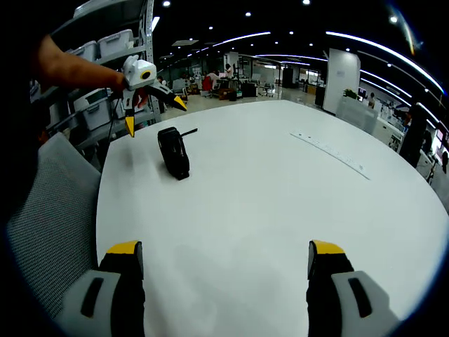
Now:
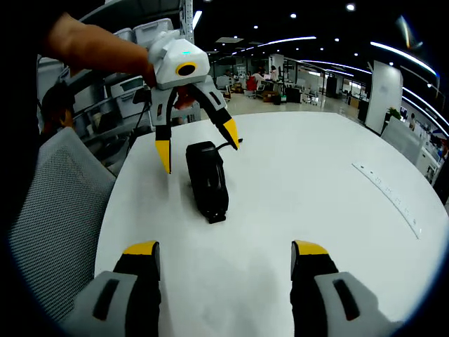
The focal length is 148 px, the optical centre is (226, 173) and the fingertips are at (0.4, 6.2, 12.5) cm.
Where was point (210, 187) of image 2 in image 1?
[176, 153]
